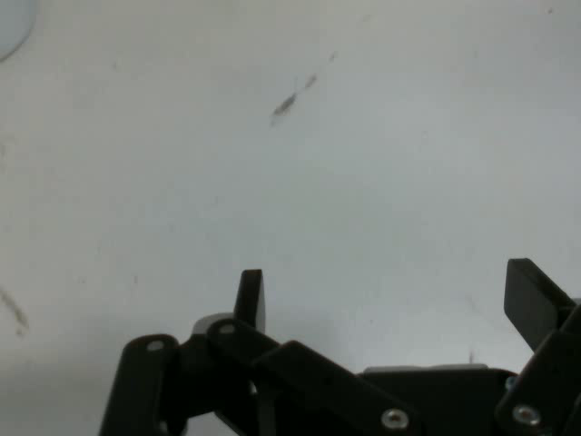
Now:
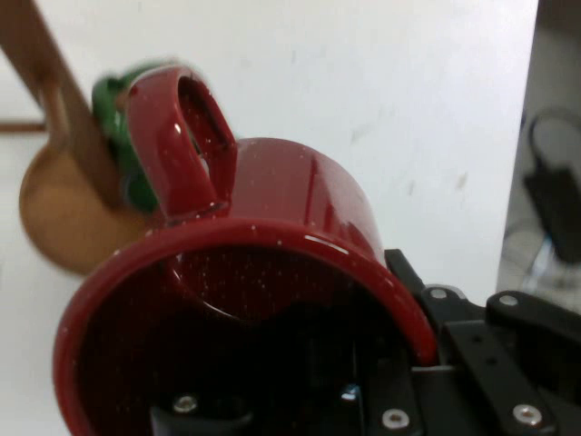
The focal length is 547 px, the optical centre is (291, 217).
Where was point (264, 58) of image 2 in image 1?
out of view
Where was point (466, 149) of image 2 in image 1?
out of view
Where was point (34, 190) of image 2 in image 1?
out of view
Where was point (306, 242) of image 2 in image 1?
out of view
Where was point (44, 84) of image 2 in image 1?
out of view
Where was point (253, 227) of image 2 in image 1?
out of view
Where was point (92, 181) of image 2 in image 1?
out of view
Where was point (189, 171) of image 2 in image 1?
out of view
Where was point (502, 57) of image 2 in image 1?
out of view
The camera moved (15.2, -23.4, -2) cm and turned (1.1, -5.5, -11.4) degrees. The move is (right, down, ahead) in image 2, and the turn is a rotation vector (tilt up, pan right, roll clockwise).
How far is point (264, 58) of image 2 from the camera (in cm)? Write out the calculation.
Match in image 1: out of view, so can't triangulate
Depth ≈ 51.4 cm
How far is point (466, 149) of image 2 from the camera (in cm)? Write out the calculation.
Match in image 1: out of view, so can't triangulate
Depth ≈ 50.3 cm
